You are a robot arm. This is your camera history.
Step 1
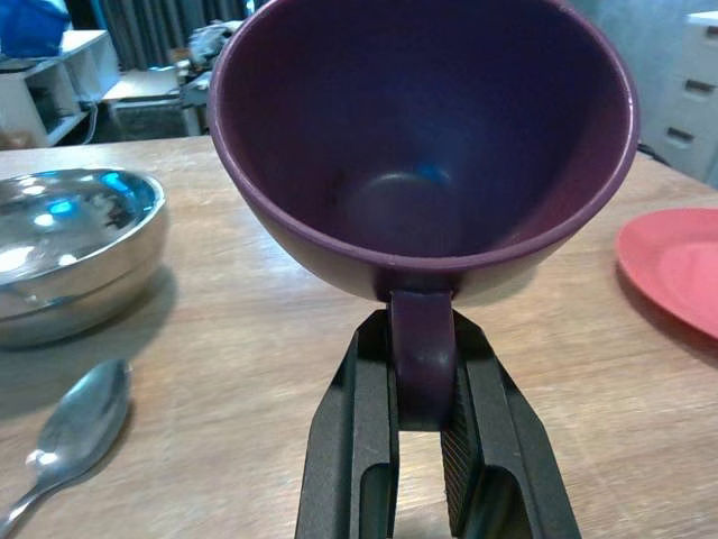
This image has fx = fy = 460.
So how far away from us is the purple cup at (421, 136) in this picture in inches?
Somewhere near 6.0 in.
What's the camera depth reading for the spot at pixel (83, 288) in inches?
9.8 in or so.
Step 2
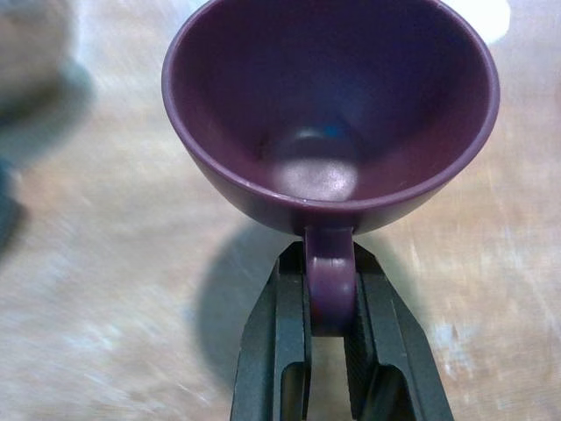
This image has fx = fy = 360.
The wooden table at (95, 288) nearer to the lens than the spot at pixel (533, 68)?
Yes.
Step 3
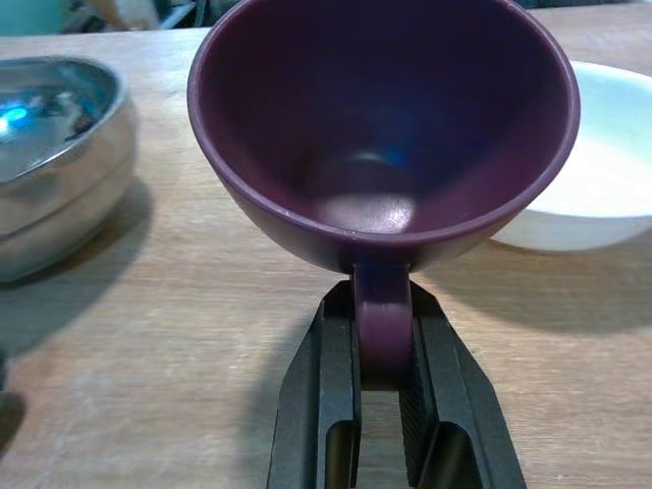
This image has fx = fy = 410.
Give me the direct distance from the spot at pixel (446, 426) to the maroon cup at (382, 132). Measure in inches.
approx 4.2 in
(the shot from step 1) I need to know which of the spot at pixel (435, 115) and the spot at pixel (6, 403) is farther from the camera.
The spot at pixel (6, 403) sits farther back.
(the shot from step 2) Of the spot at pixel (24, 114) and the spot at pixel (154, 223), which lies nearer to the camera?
The spot at pixel (154, 223).
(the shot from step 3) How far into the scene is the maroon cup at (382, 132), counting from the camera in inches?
Roughly 5.8 in from the viewpoint.
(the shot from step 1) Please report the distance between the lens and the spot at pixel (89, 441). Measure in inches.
Somewhere near 8.2 in.
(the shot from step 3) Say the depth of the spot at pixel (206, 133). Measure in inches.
The camera is 3.2 in from the spot at pixel (206, 133).
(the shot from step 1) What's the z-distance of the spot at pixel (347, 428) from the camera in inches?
Maybe 2.8 in.
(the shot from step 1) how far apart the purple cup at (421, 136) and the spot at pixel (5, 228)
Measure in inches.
Around 12.0 in, point to point.
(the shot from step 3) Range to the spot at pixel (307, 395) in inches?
Roughly 2.7 in.
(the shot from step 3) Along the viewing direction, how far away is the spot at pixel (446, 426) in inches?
2.6 in from the camera.
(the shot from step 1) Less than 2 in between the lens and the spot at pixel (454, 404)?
No.
